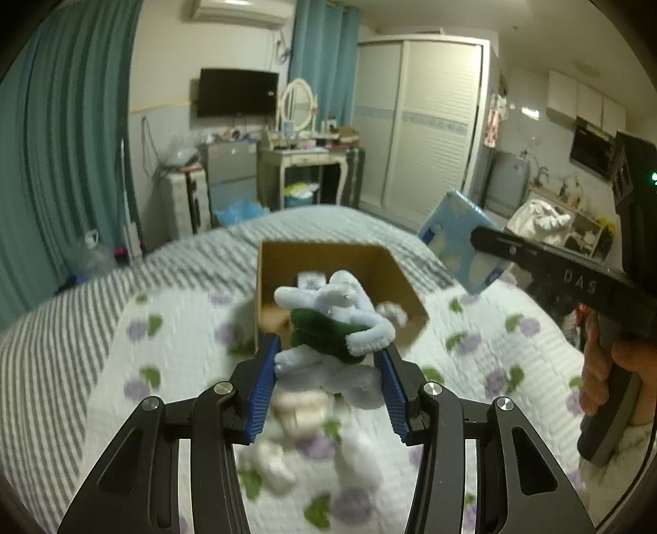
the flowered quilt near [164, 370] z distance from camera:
28 centimeters.
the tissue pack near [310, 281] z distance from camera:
36 centimeters.
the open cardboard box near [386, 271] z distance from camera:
43 centimeters.
